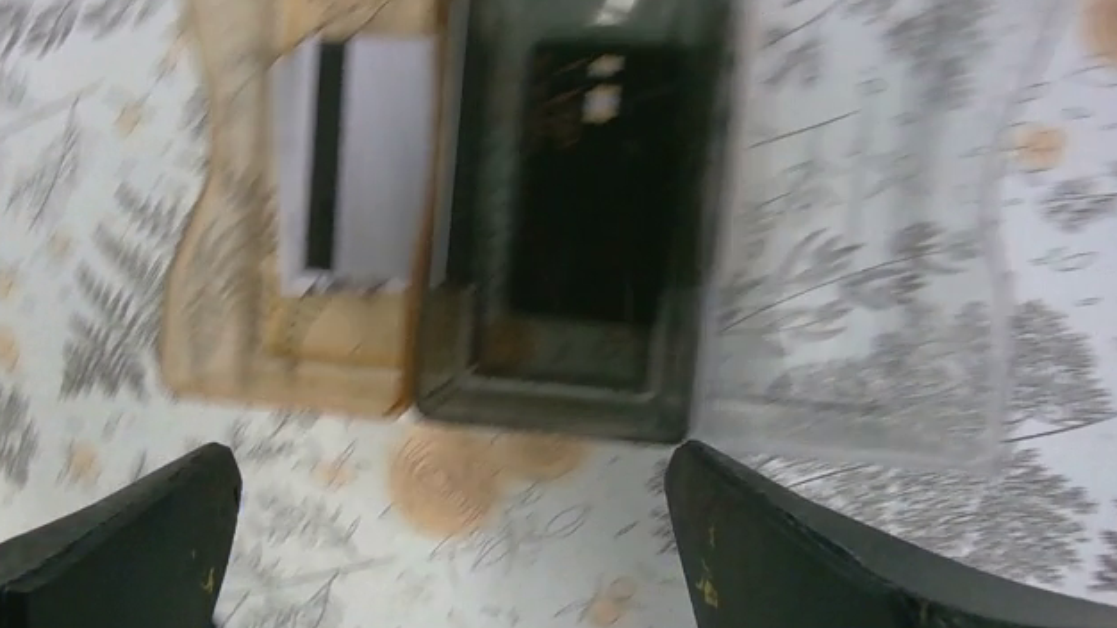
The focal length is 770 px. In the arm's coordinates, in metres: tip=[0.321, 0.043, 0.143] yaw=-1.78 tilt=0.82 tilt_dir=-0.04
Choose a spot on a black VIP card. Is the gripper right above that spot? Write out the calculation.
Black VIP card: pixel (602, 122)
Spot straight below the gripper: (520, 388)
Error right in the image ≈ 0.028 m
Error up in the image ≈ 0.094 m
Image right, in the arm's axes = (cos(yaw), sin(yaw)) = (cos(-1.78), sin(-1.78)) = (-0.208, -0.978)
Image up, in the arm's axes = (-sin(yaw), cos(yaw)) = (0.978, -0.208)
Move = error right × image right + error up × image up = 0.028 × (-0.208, -0.978) + 0.094 × (0.978, -0.208) = (0.086, -0.047) m
Goal = tip + move = (0.321, 0.043) + (0.086, -0.047) = (0.407, -0.004) m
Length of the move = √(0.086² + (-0.047)²) = 0.098 m
Lined up (within 0.02 m)? 0.098 ≥ 0.02, so no
